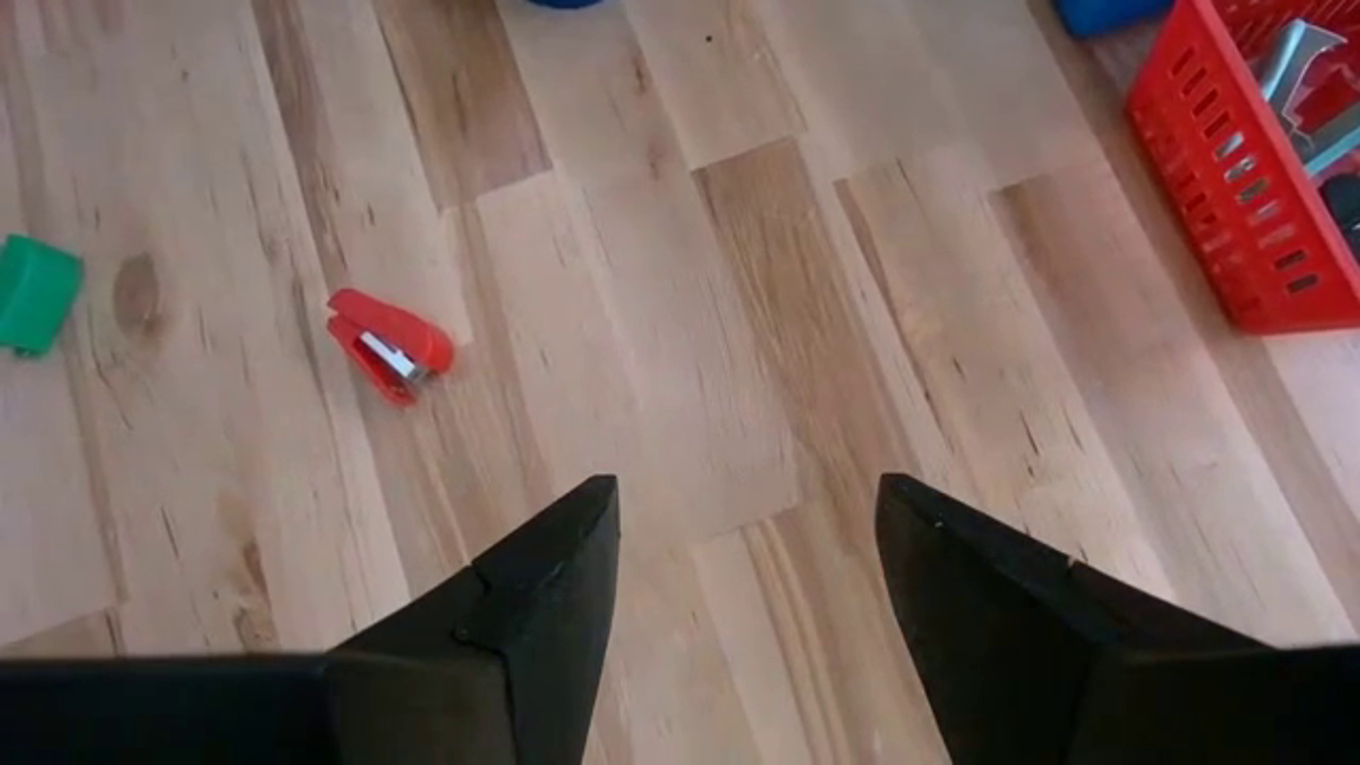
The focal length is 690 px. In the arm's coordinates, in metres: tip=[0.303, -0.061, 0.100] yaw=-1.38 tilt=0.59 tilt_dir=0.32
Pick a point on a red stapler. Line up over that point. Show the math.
Red stapler: pixel (392, 347)
Spot straight below the gripper: (756, 523)
Gap right in the picture ~ -0.115 m
Gap up in the picture ~ 0.055 m
Picture right, in the arm's axes = (cos(yaw), sin(yaw)) = (cos(-1.38), sin(-1.38)) = (0.190, -0.982)
Picture up, in the arm's axes = (-sin(yaw), cos(yaw)) = (0.982, 0.190)
Move = gap right * picture right + gap up * picture up = -0.115 * (0.190, -0.982) + 0.055 * (0.982, 0.190) = (0.032, 0.123) m
Goal = tip + move = (0.303, -0.061) + (0.032, 0.123) = (0.335, 0.062) m
Distance to move = sqrt(0.032**2 + 0.123**2) = 0.127 m
Lined up before the move (within 0.02 m)? 0.127 >= 0.02, so no
